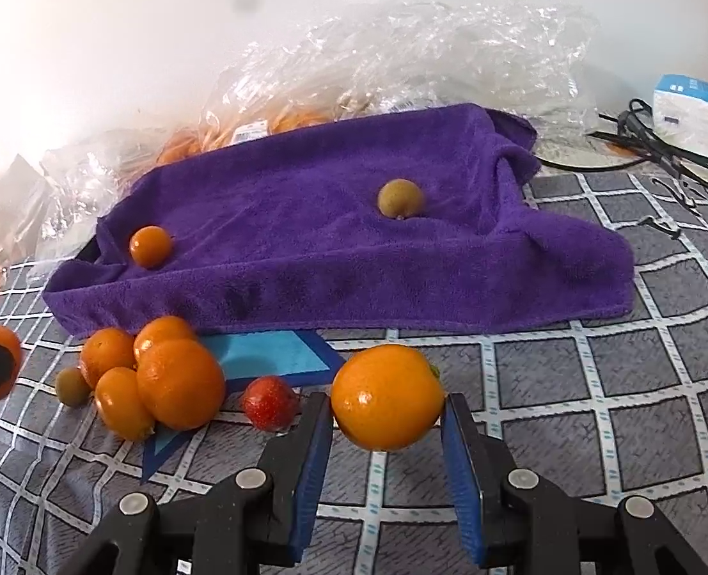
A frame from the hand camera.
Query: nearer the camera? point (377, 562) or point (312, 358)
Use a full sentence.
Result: Between point (377, 562) and point (312, 358), the one that comes first in depth is point (377, 562).
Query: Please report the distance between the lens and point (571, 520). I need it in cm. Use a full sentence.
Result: Point (571, 520) appears at a camera distance of 5.6 cm.
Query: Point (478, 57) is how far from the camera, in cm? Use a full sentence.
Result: In this image, the depth of point (478, 57) is roughly 33.6 cm.
